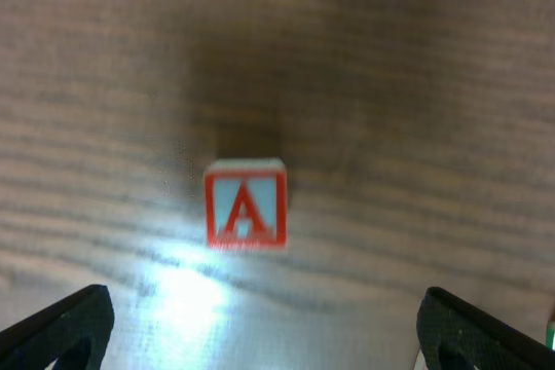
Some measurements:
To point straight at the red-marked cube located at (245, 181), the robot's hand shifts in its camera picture up.
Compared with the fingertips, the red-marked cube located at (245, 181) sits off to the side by 5 millimeters to the left.
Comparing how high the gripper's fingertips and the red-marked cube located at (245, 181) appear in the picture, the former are lower.
